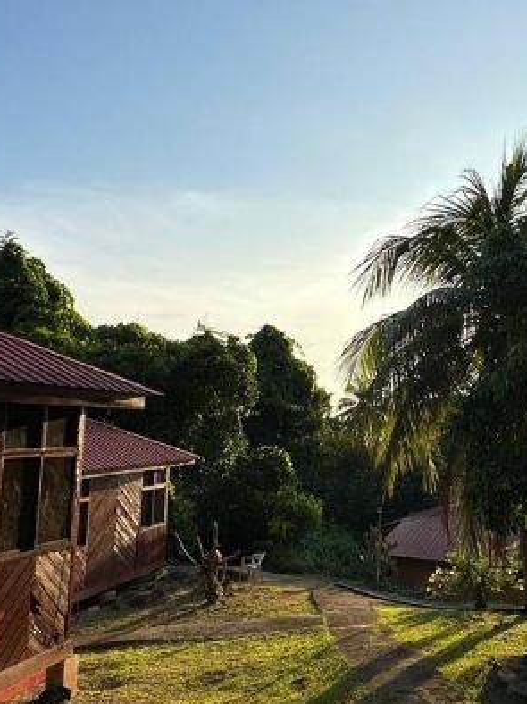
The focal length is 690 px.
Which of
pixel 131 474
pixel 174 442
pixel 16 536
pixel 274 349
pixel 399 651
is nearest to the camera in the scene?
pixel 16 536

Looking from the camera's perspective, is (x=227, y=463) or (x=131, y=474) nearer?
(x=131, y=474)

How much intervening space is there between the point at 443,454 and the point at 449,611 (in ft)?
17.2

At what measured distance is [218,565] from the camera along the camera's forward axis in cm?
1580

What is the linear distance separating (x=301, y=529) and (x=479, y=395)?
646 inches

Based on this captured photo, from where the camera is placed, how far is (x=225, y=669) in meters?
10.1

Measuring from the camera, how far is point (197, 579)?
18.2 metres

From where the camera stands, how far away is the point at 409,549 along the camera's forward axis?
26.1m

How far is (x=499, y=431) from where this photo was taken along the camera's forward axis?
8.41m

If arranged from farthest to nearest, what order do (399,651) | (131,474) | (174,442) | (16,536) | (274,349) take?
1. (274,349)
2. (174,442)
3. (131,474)
4. (399,651)
5. (16,536)

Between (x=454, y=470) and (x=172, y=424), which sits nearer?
(x=454, y=470)

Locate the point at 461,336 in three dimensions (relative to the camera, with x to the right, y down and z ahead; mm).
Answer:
(3297, -253, 11048)

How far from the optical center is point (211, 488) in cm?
2361

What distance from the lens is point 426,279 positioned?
41.0 ft

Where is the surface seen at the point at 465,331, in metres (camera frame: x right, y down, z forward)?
(3.34, -0.34, 10.98)

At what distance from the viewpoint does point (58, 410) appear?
30.7 feet

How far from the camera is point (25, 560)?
8.53 m

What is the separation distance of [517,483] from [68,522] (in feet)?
19.0

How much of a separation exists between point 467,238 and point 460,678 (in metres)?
7.30

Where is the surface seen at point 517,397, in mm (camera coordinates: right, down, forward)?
(3110, 554, 8123)

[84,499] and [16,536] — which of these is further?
[84,499]

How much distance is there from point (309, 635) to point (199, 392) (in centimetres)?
1200

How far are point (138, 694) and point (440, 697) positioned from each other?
12.4 feet
